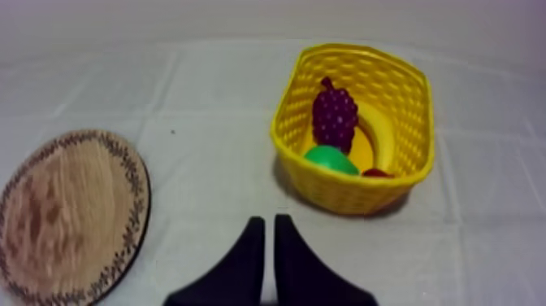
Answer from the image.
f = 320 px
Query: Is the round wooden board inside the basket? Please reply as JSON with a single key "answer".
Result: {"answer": "no"}
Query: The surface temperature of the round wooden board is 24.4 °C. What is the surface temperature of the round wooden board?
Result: 24.4 °C
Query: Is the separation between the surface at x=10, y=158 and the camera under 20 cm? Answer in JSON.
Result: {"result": false}
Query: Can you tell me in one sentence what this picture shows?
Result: A robot gripper is over a white-covered surface holding a yellow basket of toy-like fruit and a round wooden board with a decorated border.
